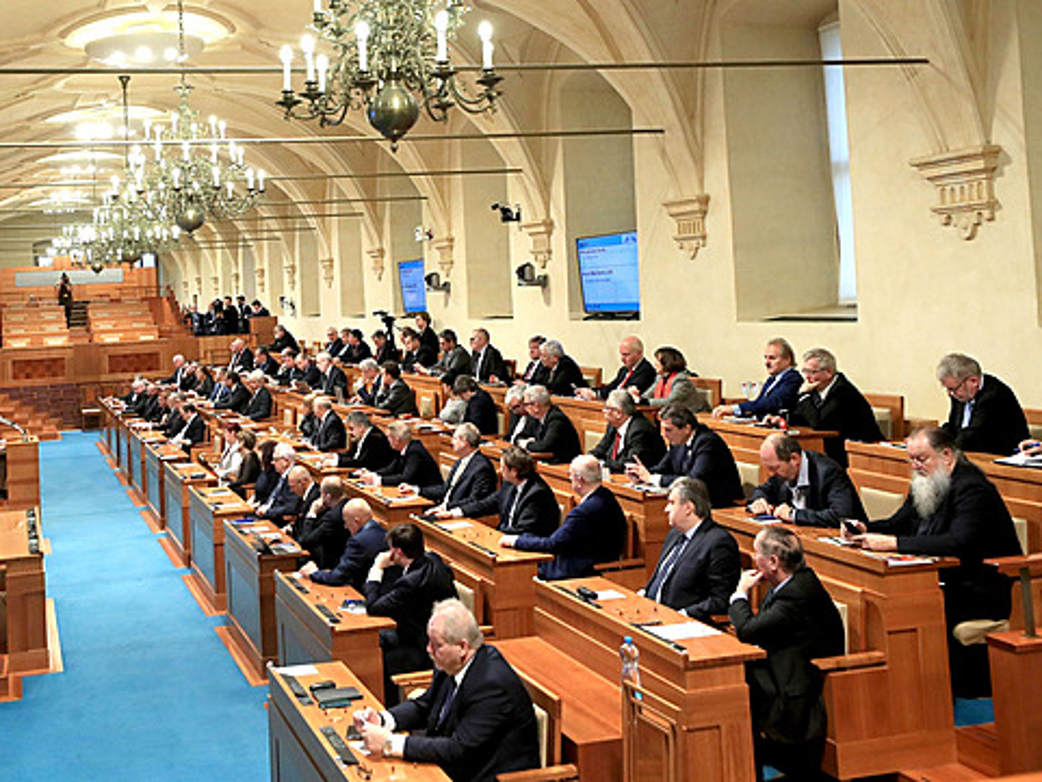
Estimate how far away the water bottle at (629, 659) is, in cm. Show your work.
Opposite edges: (629, 636), (632, 688)
Actual span ~ 18.9 cm
Apparent span = sqrt((632 - 629)**2 + (688 - 636)**2) = 52 px
Focal length ~ 1140 px
Depth = focal length * actual span / apparent span = 1140 * 18.9 / 52 = 414.3 cm
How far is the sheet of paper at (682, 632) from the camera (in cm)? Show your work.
Opposite edges: (642, 627), (721, 633)
Actual span ~ 30.0 cm
Apparent span = sqrt((721 - 642)**2 + (633 - 627)**2) = 79 px
Depth = focal length * actual span / apparent span = 1140 * 30.0 / 79 = 432.9 cm
